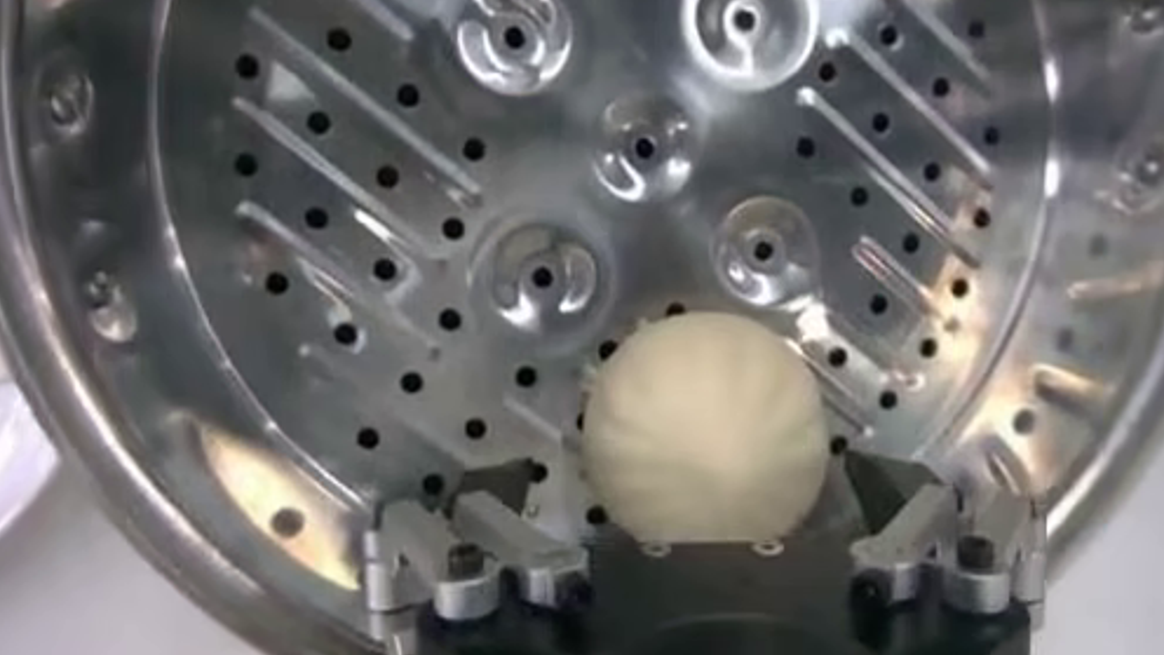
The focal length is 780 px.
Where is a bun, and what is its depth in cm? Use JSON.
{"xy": [700, 423], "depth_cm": 21.1}
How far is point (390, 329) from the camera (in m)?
0.237
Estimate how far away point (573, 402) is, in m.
0.248
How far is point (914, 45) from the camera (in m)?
0.249
